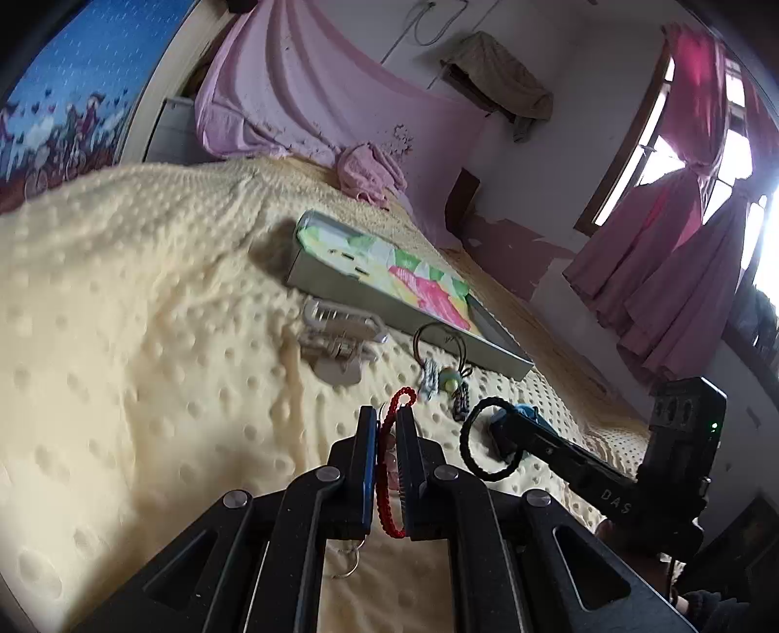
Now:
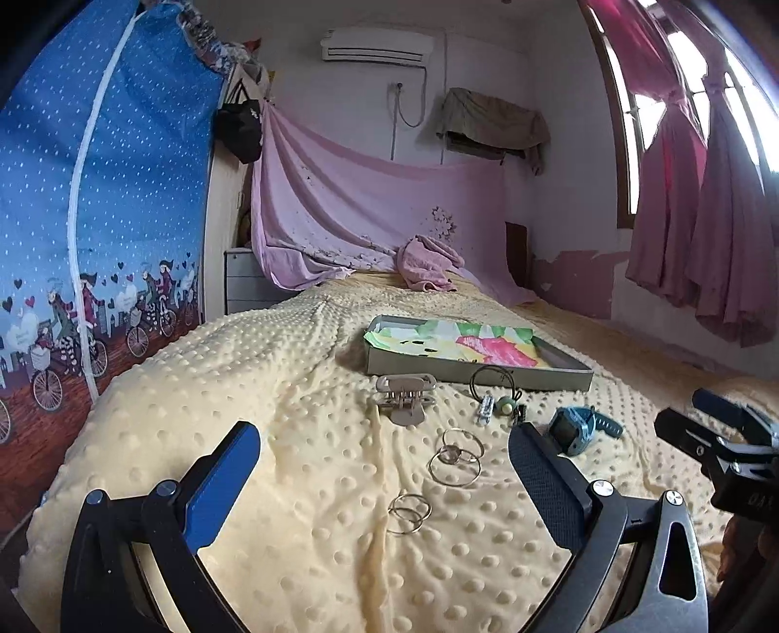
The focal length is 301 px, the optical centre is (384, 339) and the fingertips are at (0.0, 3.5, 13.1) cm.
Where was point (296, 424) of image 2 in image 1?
[174, 368]
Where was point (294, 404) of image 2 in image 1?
[177, 321]
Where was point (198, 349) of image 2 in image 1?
[66, 205]
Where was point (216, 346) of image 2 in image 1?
[91, 204]
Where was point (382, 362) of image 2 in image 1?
[310, 273]
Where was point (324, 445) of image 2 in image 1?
[214, 414]
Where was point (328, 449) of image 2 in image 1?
[221, 422]
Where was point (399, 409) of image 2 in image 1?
[329, 358]
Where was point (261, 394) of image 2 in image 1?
[127, 297]
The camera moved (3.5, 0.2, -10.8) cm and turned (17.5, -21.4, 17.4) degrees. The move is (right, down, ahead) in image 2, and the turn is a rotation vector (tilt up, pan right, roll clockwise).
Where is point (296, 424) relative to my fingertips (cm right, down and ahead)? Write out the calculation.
Same point in image 1: (174, 368)
Lens distortion: large, but it has little effect on this depth
Without the rotation = (174, 368) rotated by (-17.5, 21.4, -17.4) degrees = (328, 497)
Disparity in y = 497 - 424 = 73 px
Pixels from centre = 497 - 339 = 158 px
Depth = (focal length * move down - pixels from centre * move ahead) / disparity = (301 * 0.2 - 158 * (-10.8)) / 73 = (60.2 - (-1706.4)) / 73 = 1766.6 / 73 = 24.2 cm
Right of the camera: about -7.5 cm
Down from the camera: about 7.3 cm
Offset = (right, down, depth) - fingertips = (-7.5, 7.3, 24.2) - (0.0, 3.5, 13.1) = (-7.5, 3.8, 11.1) cm
Between the fingers? no
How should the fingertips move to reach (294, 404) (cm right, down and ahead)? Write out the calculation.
Same point in image 1: (177, 321)
Lens distortion: large, but it has little effect on this depth
Without the rotation = (177, 321) rotated by (-17.5, 21.4, -17.4) degrees = (323, 451)
Disparity in y = 451 - 404 = 47 px
Pixels from centre = 451 - 339 = 112 px
Depth = (focal length * move down - pixels from centre * move ahead) / disparity = (301 * 0.2 - 112 * (-10.8)) / 47 = (60.2 - (-1209.6)) / 47 = 1269.8 / 47 = 27.0 cm
Right of the camera: about -8.5 cm
Down from the camera: about 6.1 cm
Offset = (right, down, depth) - fingertips = (-8.5, 6.1, 27.0) - (0.0, 3.5, 13.1) = (-8.5, 2.6, 13.9) cm
Between the fingers? no
